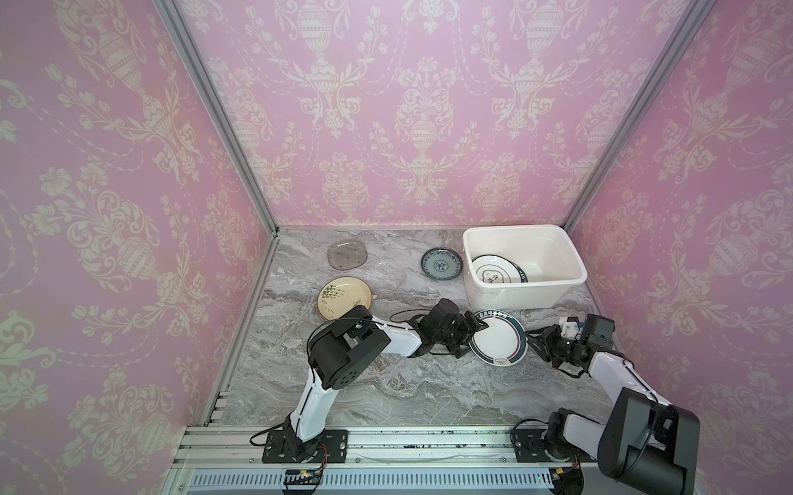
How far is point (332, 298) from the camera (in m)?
1.02
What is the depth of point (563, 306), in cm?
101.3
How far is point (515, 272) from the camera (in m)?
1.05
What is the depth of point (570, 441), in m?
0.63
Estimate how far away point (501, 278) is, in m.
1.03
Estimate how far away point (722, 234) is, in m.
0.67
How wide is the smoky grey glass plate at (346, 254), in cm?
15.1
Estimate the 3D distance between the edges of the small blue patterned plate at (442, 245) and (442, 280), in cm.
14.3
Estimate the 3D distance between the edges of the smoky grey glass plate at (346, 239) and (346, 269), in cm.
13.0
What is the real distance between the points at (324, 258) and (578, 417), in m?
0.89
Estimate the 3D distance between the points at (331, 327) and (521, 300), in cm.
67.3
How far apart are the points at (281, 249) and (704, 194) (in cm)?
126.0
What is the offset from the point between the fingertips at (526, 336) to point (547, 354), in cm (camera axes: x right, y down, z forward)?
1.7, 2.3, -9.1
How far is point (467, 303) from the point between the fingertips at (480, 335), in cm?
13.5
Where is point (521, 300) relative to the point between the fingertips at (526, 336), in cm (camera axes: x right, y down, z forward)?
2.2, -9.1, 10.2
